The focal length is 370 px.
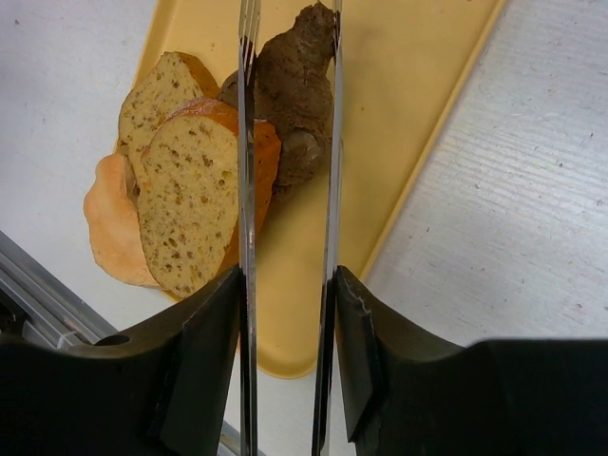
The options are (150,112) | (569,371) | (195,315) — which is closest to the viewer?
(569,371)

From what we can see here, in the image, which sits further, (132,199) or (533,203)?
(132,199)

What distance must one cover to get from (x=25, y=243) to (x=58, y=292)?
0.061m

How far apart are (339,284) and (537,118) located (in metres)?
0.139

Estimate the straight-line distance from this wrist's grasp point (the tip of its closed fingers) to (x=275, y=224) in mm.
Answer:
98

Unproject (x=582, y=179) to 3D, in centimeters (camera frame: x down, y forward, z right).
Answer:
(-2.6, 17.5, 13.2)

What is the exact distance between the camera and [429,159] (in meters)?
0.204

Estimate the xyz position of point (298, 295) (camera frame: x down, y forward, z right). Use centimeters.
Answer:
(4.0, 24.0, -0.4)

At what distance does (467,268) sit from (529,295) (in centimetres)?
3.2

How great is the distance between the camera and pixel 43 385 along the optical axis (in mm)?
37

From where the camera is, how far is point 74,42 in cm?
32.8

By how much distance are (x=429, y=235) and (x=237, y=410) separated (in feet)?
0.622

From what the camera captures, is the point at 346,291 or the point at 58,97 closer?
the point at 346,291

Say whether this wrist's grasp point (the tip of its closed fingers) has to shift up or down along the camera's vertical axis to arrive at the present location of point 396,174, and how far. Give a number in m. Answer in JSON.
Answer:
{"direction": "up", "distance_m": 0.050}

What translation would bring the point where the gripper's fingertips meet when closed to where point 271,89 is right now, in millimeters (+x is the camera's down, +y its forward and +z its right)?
(-85, 28, -10)

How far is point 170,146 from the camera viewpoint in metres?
0.187

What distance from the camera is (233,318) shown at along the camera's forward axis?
119mm

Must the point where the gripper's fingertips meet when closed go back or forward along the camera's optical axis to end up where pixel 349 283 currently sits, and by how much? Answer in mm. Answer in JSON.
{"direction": "back", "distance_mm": 27}

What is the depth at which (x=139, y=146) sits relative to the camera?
0.262m

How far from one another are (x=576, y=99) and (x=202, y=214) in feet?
0.620

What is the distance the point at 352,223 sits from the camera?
22.2 cm

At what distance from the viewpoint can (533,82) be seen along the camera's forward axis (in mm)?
181

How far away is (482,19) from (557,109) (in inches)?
2.33

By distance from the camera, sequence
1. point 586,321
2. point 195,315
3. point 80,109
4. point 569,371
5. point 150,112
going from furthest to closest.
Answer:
point 80,109
point 150,112
point 586,321
point 195,315
point 569,371

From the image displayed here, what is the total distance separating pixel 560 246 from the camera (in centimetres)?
18.0

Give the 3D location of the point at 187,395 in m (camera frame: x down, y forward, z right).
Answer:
(0.032, 0.072, -0.023)

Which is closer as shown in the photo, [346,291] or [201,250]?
[346,291]
